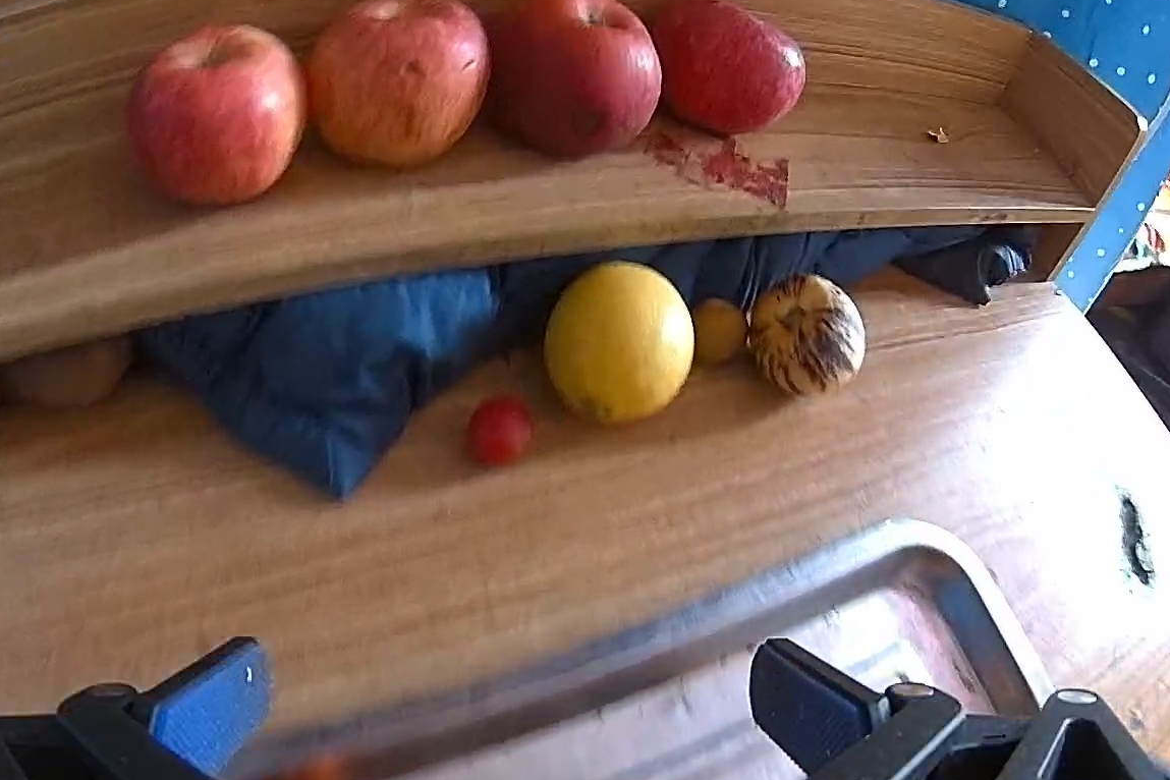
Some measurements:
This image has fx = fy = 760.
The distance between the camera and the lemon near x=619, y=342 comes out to 0.254 metres.
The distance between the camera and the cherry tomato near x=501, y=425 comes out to 0.261 metres.
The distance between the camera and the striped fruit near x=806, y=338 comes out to 0.274 metres.
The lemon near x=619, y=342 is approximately 0.054 metres in width.
